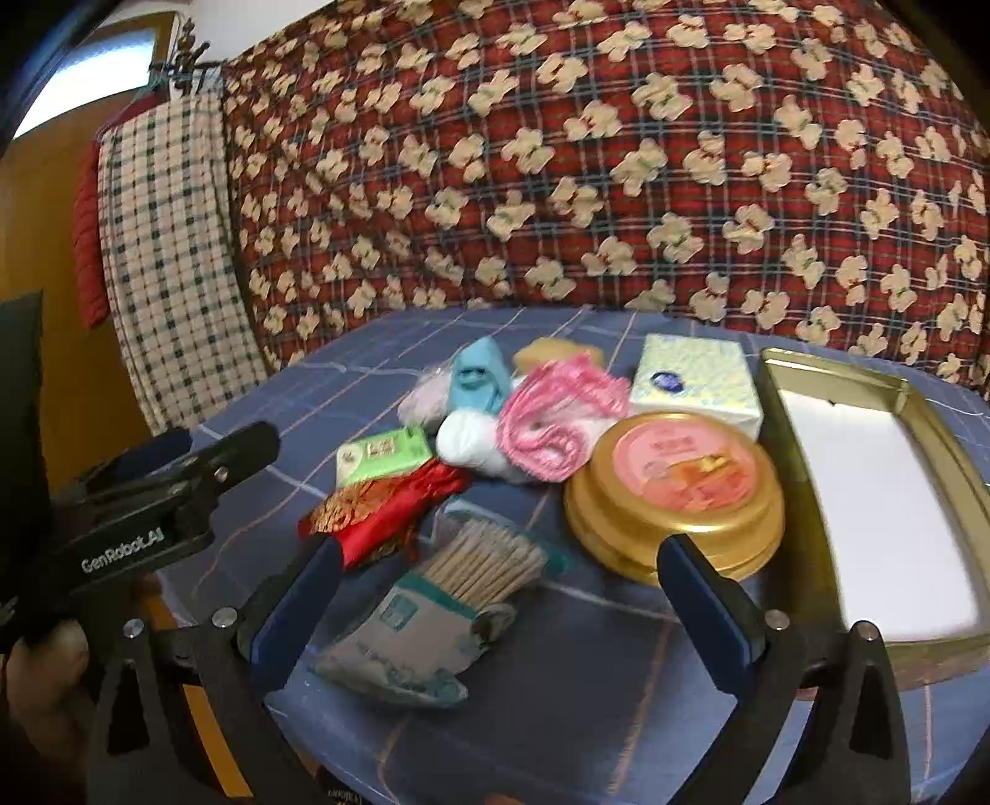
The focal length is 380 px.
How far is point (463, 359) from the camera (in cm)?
22.8
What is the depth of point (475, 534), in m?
0.170
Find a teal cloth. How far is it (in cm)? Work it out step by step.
Pixel: (479, 381)
Edges: (452, 371), (510, 377)
Size in pixels = √((510 − 452)² + (377 − 371)²) = 58 px
Actual size ≈ 3.6 cm
Depth = focal length × actual size ÷ size in pixels = 380 × 3.6 ÷ 58 = 23.6 cm
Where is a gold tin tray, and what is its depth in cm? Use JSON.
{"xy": [802, 585], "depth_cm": 12.4}
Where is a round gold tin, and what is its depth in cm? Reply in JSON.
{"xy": [624, 529], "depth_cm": 15.5}
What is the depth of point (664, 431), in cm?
19.5
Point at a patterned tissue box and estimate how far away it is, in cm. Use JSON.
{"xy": [699, 376], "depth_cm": 23.9}
